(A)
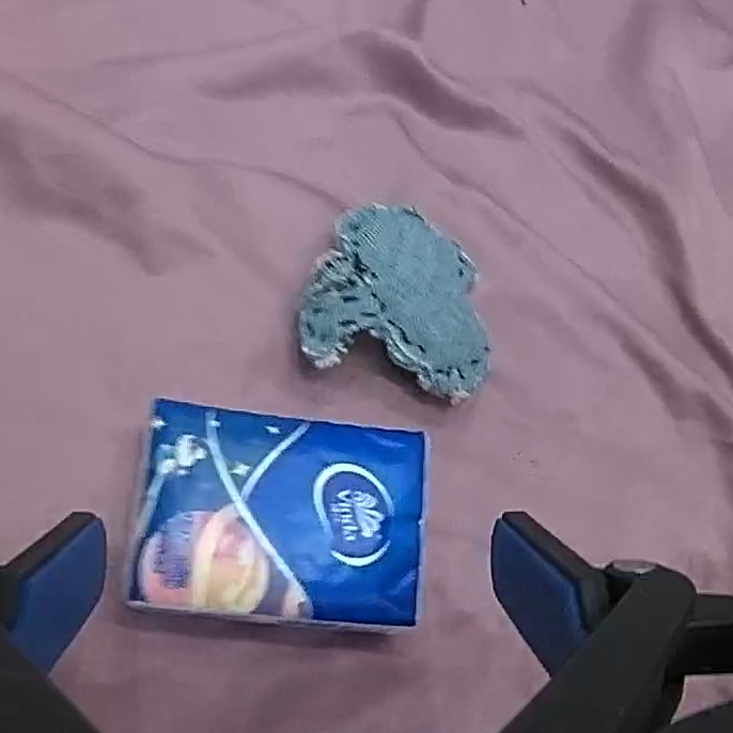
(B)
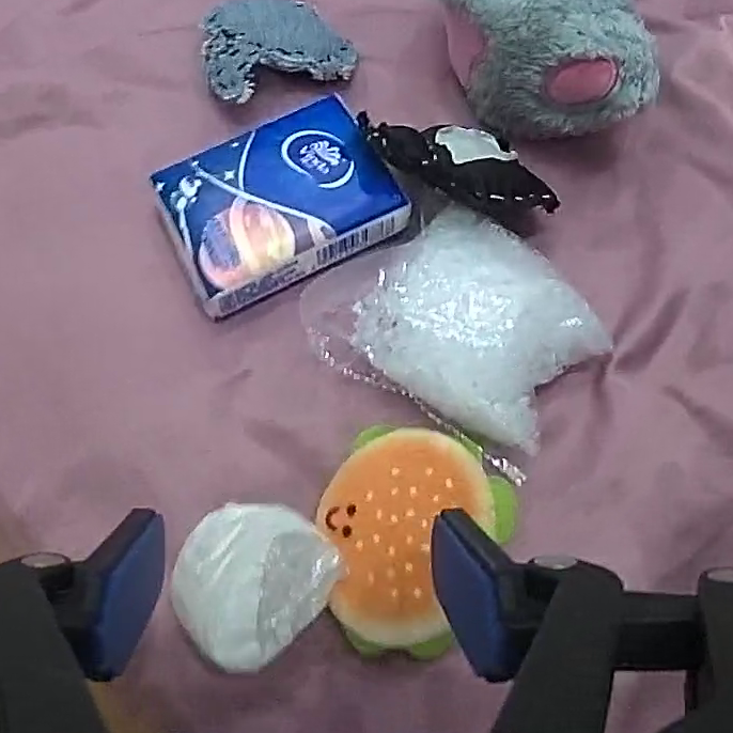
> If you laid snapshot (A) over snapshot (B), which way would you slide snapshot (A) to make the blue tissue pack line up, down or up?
up
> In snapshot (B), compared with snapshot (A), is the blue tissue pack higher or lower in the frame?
higher
